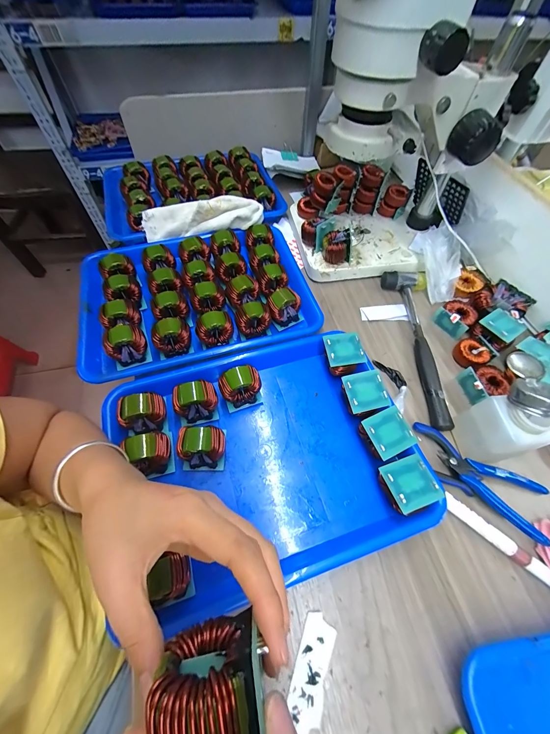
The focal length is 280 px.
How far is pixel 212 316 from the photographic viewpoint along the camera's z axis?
0.379m

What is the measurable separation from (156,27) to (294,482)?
1.337 meters

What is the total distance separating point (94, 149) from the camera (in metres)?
1.131

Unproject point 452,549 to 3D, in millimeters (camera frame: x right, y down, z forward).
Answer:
(183, 188, 287)

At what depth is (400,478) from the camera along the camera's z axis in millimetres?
276

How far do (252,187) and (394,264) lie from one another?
31.1 cm

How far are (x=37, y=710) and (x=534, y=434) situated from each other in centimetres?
46.8

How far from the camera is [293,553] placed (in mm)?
276

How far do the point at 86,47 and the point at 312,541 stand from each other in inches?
59.01

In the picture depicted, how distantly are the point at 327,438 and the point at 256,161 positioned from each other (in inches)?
23.03

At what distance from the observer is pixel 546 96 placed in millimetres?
420

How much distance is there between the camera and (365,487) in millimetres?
309

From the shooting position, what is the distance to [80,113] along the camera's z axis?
1328 millimetres

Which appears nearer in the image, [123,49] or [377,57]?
[377,57]

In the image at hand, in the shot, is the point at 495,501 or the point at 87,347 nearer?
the point at 495,501

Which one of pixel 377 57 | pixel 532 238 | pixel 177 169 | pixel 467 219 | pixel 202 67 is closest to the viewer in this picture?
pixel 377 57

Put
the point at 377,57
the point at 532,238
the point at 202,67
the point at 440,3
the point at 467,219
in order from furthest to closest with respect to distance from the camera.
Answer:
the point at 202,67 → the point at 467,219 → the point at 532,238 → the point at 377,57 → the point at 440,3

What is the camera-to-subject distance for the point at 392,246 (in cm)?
49.3

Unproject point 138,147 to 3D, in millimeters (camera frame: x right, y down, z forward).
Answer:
(-339, -544, 690)

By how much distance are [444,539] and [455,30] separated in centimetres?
48.5

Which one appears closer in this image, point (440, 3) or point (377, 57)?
point (440, 3)

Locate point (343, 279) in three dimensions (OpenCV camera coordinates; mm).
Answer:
(118, -149, 476)

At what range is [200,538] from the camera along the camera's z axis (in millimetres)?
134
